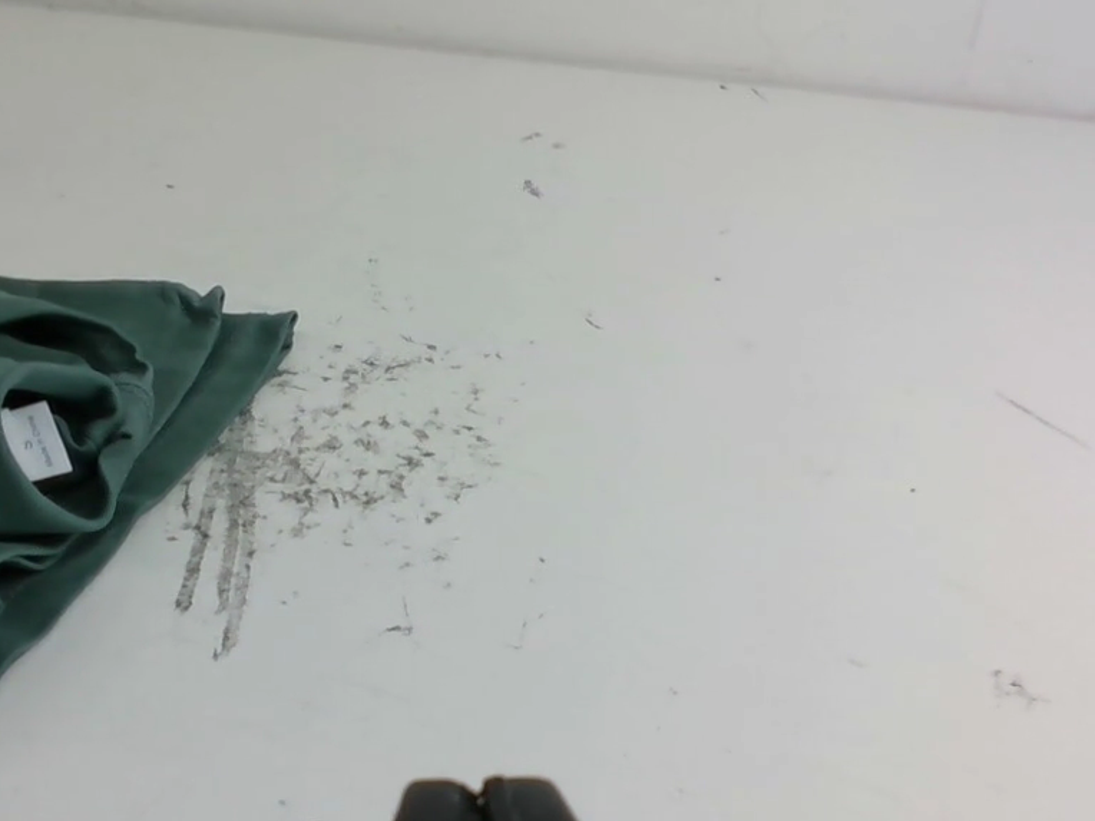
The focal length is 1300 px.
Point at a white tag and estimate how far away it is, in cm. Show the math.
Position in the image: (35, 439)
Endpoints: (22, 407), (48, 479)
Span in the image = sqrt((48 - 22)**2 + (479 - 407)**2) = 77 px
Real span ~ 2.0 cm
Depth = focal length * real span / span in the image = 1300 * 2.0 / 77 = 33.8 cm
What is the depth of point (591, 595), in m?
0.368
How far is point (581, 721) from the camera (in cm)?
32.8
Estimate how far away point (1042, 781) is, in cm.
32.0
